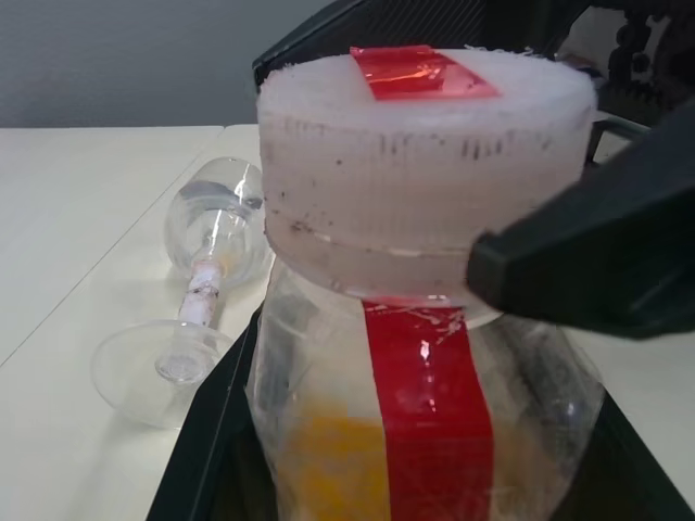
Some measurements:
In this photo, of the spot at pixel 530,27 and the spot at pixel 361,59, the more distant one is the spot at pixel 530,27.
The estimated depth of the spot at pixel 213,207 from the camera is 27.4 centimetres.
The camera sees the spot at pixel 24,375 at a depth of 24.4 centimetres.
The camera is separated from the spot at pixel 198,399 by 6.4 centimetres.
